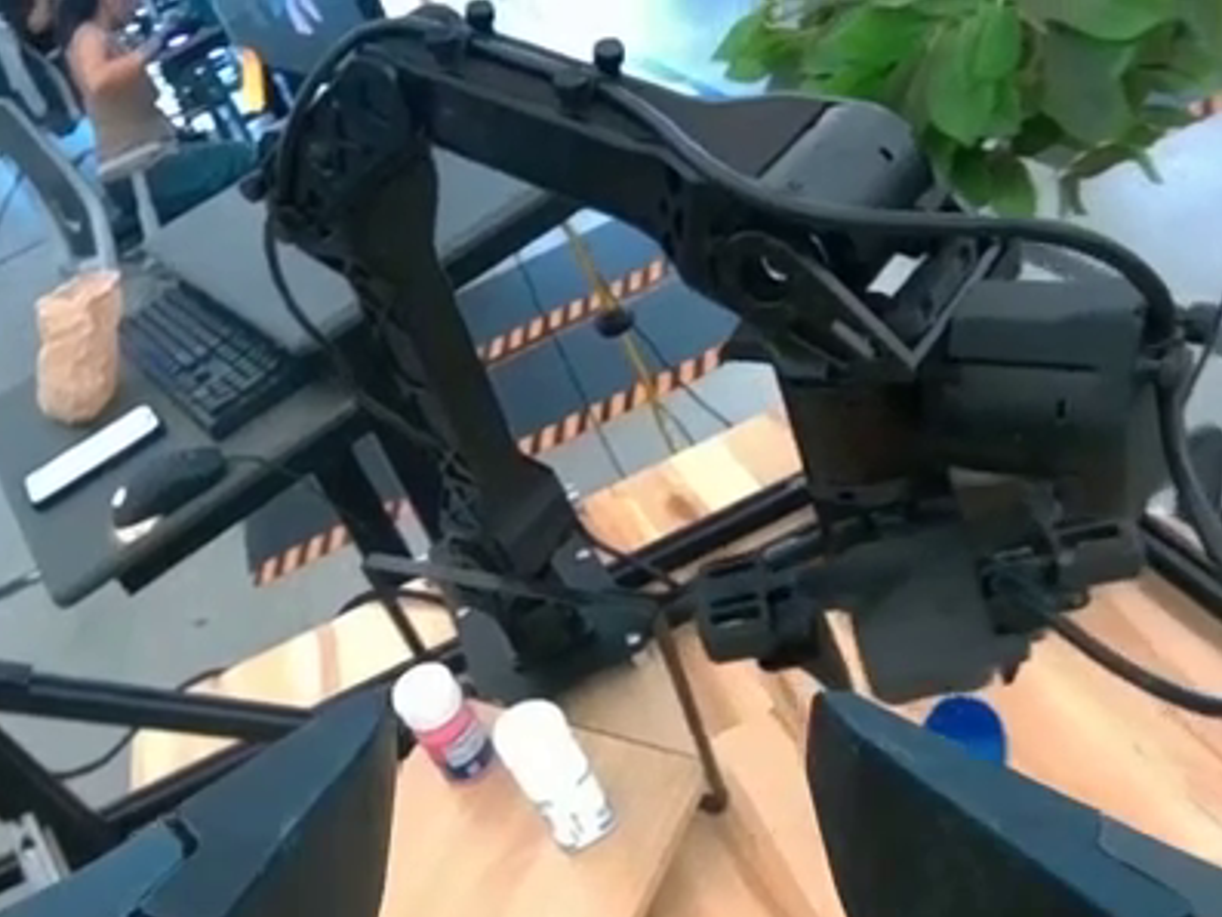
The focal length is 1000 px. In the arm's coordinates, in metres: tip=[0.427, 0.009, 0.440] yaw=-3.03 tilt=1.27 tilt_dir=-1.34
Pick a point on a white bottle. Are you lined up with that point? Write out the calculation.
White bottle: at (537, 746)
Where the gripper would land if it went straight down: below the image
Gap right in the image ≈ -0.119 m
Gap up in the image ≈ 0.276 m
Image right, in the arm's axes = (cos(yaw), sin(yaw)) = (cos(-3.03), sin(-3.03)) = (-0.994, -0.111)
Image up, in the arm's axes = (-sin(yaw), cos(yaw)) = (0.111, -0.994)
Move = gap right × image right + gap up × image up = -0.119 × (-0.994, -0.111) + 0.276 × (0.111, -0.994) = (0.149, -0.261) m
Target = tip + move = (0.427, 0.009) + (0.149, -0.261) = (0.576, -0.252) m
Length of the move = √(0.149² + (-0.261)²) = 0.301 m
Lined up (within 0.02 m)? 0.301 ≥ 0.02, so no
